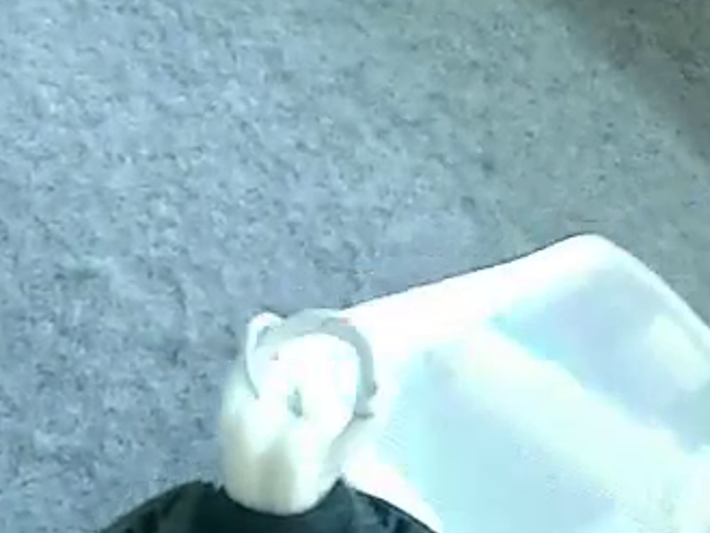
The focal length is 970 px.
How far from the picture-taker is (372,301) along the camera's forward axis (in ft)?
0.957

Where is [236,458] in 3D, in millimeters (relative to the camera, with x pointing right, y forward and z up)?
(-14, 111, -22)

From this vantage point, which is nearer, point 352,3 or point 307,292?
point 307,292

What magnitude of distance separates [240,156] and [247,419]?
20.8 centimetres

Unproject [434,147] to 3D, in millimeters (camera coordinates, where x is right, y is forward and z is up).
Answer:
(28, 345, 42)

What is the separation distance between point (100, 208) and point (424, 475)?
0.118m

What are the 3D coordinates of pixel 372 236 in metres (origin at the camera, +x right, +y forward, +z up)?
(0.005, 0.308, 0.009)

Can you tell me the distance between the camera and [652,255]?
354 mm

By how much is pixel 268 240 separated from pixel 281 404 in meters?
0.184

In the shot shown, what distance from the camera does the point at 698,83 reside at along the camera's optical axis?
43.4 centimetres

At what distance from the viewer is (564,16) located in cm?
42.8

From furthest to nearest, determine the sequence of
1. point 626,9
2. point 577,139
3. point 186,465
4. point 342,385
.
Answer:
point 626,9 → point 577,139 → point 186,465 → point 342,385

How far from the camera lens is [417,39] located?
380 millimetres

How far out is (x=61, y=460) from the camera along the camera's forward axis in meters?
0.227

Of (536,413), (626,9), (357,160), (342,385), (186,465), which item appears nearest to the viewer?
(342,385)

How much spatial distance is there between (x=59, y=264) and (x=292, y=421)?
168 millimetres

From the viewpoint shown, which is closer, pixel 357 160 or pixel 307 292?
pixel 307 292

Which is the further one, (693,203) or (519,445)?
(693,203)

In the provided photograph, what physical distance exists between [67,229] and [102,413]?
5.7 cm

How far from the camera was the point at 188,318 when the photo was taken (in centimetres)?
26.5

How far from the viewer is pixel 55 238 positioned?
0.867 feet

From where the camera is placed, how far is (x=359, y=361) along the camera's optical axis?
114 mm

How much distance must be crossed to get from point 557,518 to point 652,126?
8.11 inches
